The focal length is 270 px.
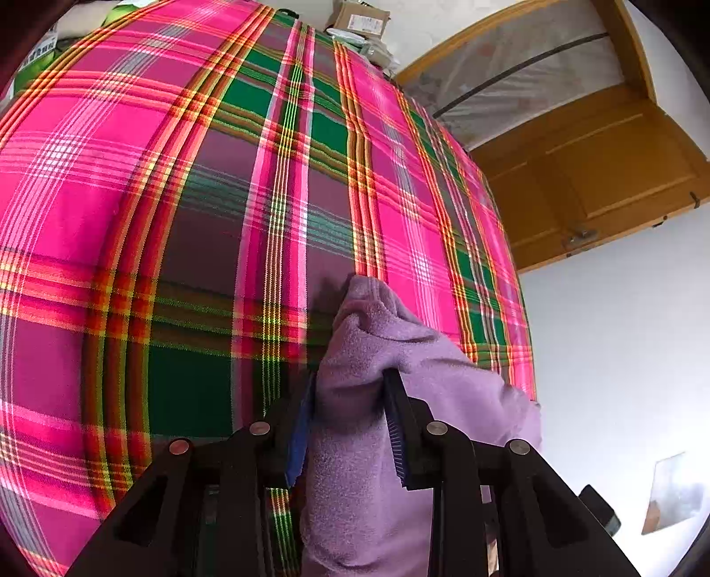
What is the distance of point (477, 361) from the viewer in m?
0.26

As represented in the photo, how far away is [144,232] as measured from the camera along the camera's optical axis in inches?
3.65

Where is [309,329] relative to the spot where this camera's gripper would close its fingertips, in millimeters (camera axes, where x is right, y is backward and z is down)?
(-23, -10, -22)

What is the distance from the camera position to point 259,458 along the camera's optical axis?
6.7cm

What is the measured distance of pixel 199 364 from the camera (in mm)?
99

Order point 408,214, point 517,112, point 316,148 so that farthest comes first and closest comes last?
point 517,112, point 408,214, point 316,148

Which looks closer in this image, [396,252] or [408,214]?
[396,252]

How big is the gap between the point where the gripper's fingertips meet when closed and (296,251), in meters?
0.07

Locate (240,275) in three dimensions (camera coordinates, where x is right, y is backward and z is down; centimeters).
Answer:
(-5.4, -12.2, -1.4)

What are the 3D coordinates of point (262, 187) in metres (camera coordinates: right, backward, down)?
(-0.053, -0.142, -0.068)

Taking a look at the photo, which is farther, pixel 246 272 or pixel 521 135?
pixel 521 135

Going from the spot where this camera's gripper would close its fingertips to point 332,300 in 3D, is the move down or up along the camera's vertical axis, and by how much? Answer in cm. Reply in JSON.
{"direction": "up", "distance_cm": 3.8}

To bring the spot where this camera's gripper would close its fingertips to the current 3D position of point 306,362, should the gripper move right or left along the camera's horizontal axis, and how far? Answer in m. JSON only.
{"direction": "left", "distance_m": 0.023}

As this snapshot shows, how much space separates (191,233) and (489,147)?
1.96 m

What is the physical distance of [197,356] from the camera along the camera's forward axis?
99 mm

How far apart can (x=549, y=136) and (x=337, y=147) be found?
1.70m

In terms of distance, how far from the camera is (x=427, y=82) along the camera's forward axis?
114.9cm

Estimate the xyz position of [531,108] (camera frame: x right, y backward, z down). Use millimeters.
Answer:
(1160, -1154, -1281)

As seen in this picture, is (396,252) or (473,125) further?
(473,125)

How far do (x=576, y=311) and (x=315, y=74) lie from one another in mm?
1380

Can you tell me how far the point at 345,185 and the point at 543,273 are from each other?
1.38 m

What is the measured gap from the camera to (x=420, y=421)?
0.09 meters

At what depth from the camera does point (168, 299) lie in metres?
0.10

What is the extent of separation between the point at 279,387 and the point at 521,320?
46.0cm

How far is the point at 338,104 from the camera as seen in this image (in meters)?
0.22

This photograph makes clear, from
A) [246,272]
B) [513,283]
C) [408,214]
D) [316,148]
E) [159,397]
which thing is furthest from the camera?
[513,283]

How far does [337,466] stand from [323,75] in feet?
1.15
